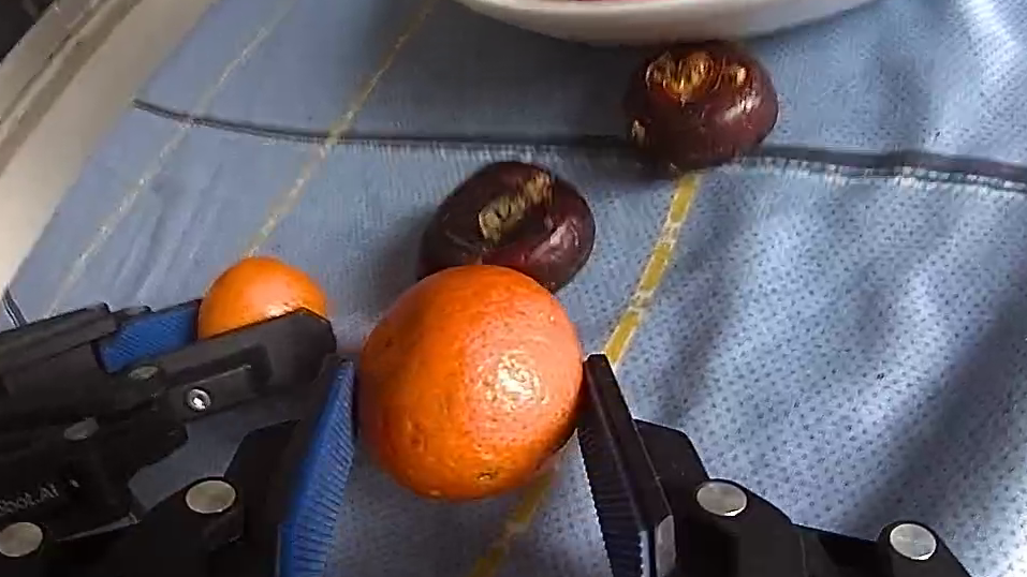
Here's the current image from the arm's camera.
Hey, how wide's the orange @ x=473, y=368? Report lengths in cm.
3.9 cm

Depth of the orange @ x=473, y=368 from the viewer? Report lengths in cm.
10.6 cm

